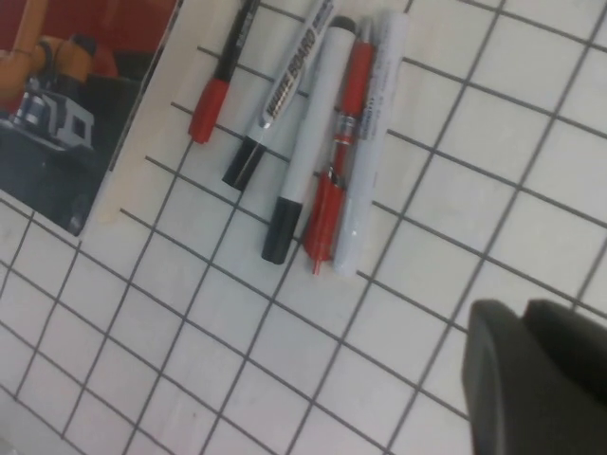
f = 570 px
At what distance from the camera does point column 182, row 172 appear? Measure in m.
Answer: Depth: 0.377 m.
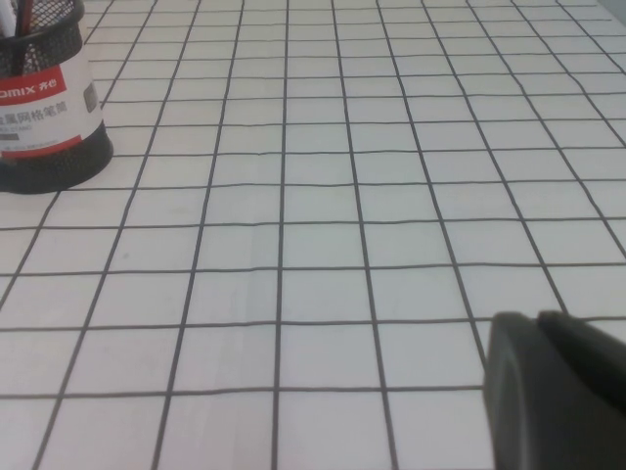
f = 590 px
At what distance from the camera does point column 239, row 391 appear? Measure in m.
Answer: Depth: 0.262 m.
